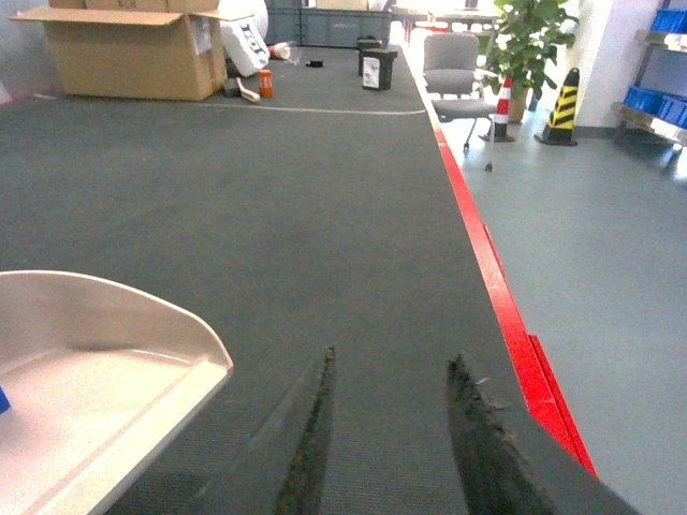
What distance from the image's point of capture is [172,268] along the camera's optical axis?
0.575m

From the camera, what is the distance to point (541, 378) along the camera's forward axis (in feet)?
1.389

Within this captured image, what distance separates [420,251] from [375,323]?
7.30 inches

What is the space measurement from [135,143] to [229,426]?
88.2 cm

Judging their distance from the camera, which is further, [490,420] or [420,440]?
[420,440]

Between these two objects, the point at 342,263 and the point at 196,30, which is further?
the point at 196,30

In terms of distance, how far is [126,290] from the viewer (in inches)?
11.08

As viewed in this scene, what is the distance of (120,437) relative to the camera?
22.8 cm

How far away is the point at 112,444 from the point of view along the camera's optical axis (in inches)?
8.84

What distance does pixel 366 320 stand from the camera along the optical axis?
0.494 m

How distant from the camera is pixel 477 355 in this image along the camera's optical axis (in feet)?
1.474

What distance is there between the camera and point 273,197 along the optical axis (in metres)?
0.780

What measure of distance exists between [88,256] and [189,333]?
414 mm

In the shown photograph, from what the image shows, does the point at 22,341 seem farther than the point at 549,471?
Yes

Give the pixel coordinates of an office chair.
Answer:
(450,64)

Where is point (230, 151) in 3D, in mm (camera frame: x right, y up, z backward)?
(-276, 262, -984)

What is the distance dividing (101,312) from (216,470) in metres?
0.144

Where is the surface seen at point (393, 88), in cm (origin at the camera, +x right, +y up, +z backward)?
(16.7, 69.4, -167.6)
